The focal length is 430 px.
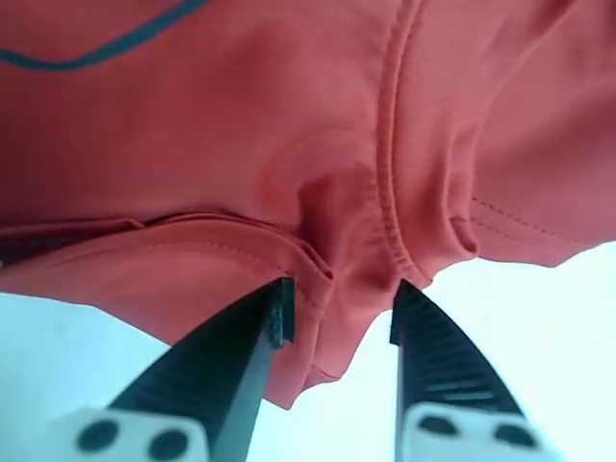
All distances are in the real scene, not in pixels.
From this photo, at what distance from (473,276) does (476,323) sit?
20 mm

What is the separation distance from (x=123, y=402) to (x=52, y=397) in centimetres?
12.8

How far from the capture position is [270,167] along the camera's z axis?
0.134m

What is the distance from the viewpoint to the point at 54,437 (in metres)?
0.071

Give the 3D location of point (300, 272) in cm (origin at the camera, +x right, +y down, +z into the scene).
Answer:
(-0.6, 1.4, 14.5)

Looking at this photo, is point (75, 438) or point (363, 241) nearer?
point (75, 438)

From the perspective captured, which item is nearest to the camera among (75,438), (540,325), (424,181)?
(75,438)

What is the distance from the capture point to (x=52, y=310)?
0.166 m

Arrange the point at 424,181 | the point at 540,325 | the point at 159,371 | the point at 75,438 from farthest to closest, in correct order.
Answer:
the point at 540,325
the point at 424,181
the point at 159,371
the point at 75,438

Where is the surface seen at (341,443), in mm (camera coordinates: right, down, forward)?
(10, 89, 183)

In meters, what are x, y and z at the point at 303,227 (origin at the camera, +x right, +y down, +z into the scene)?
(-0.005, -0.001, 0.143)

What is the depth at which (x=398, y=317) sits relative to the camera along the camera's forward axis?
0.114 metres

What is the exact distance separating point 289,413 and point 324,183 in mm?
101

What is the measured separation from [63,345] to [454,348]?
0.496ft

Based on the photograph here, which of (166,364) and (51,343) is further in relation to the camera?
(51,343)

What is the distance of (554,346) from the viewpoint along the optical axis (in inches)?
6.37

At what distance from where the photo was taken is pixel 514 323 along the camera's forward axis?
0.159 metres

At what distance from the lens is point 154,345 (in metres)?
0.170

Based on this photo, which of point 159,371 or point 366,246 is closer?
point 159,371

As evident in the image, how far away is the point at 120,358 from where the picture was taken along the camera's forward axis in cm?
17.2

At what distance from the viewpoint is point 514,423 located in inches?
3.03

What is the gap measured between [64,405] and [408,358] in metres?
0.159

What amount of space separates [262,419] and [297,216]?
92mm
